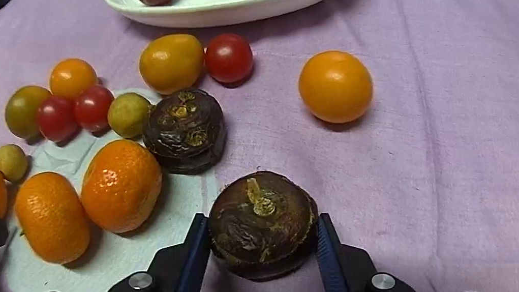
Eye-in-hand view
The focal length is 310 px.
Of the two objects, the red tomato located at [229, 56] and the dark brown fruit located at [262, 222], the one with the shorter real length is the red tomato.
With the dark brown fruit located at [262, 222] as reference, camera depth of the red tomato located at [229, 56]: farther.
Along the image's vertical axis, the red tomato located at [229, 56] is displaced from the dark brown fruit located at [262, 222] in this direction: up.
